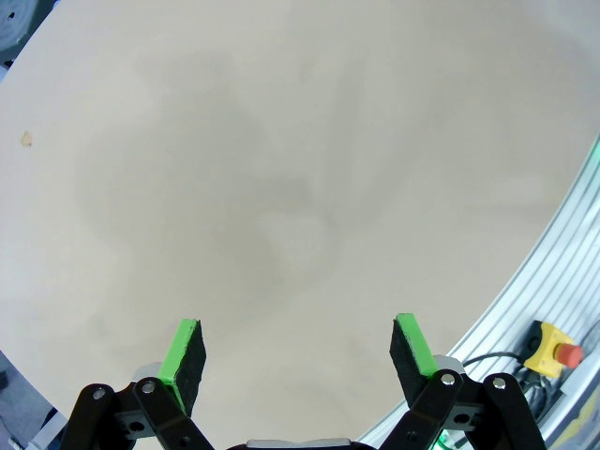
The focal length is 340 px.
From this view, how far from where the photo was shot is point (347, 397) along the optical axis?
32.3 cm

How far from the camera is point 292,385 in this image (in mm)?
319

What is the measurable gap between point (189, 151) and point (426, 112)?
0.222 m

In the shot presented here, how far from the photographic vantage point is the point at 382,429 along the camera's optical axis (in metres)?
0.480

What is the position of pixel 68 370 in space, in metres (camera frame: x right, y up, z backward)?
(-0.268, -0.163, -0.309)

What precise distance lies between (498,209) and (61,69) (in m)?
0.483

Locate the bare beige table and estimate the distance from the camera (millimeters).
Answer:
[282,187], 296 millimeters

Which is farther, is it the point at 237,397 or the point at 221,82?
the point at 237,397

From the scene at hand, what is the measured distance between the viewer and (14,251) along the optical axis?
29.1 centimetres

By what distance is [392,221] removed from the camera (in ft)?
0.996

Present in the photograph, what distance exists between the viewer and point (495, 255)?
0.312 m

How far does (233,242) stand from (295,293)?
0.240 feet

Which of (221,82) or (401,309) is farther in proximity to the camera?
(401,309)

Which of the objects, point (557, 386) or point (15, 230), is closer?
point (15, 230)

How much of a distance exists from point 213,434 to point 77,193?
11.56 inches

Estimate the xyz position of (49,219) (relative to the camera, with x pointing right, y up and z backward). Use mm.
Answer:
(-261, 11, -289)

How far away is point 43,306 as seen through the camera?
299 millimetres

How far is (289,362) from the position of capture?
0.316m
